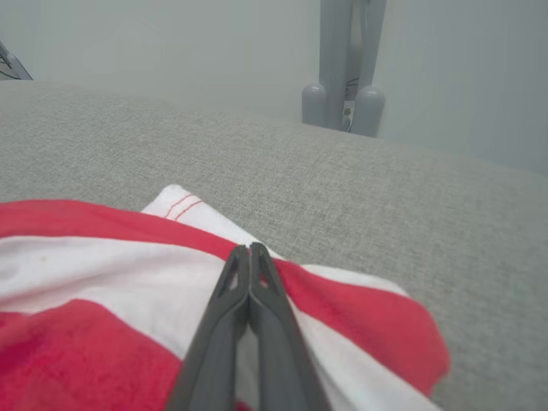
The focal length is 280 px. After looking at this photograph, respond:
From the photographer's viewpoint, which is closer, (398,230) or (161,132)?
(398,230)

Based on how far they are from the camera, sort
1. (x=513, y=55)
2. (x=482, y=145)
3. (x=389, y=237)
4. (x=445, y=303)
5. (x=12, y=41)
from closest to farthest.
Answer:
(x=445, y=303), (x=389, y=237), (x=513, y=55), (x=482, y=145), (x=12, y=41)

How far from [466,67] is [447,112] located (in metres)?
0.06

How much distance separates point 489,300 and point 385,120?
400 millimetres

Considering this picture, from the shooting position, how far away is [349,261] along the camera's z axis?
10.6cm

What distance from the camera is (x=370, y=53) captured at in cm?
39.5

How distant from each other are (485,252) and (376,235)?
0.04 meters

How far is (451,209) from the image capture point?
0.401 feet

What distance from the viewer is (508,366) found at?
0.08 metres

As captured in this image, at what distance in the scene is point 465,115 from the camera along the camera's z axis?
39.0 centimetres

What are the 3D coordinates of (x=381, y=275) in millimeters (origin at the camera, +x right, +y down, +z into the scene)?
(37, 25, 101)

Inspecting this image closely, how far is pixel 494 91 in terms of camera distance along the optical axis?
0.35 meters

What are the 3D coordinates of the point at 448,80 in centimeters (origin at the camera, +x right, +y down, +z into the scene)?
(21.2, -15.2, 37.2)

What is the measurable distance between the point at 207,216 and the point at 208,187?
25 millimetres

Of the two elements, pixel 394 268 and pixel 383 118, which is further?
pixel 383 118

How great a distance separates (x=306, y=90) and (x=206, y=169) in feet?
1.15

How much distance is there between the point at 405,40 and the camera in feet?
1.20

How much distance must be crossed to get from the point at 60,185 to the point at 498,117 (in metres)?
0.47

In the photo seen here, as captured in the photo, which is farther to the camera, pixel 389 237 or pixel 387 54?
pixel 387 54

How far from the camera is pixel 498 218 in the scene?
0.12m

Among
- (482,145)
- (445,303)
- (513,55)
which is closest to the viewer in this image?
(445,303)

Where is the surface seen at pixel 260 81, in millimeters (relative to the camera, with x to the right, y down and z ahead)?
(-25, -208, 487)

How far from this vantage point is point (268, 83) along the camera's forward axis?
1.590 feet
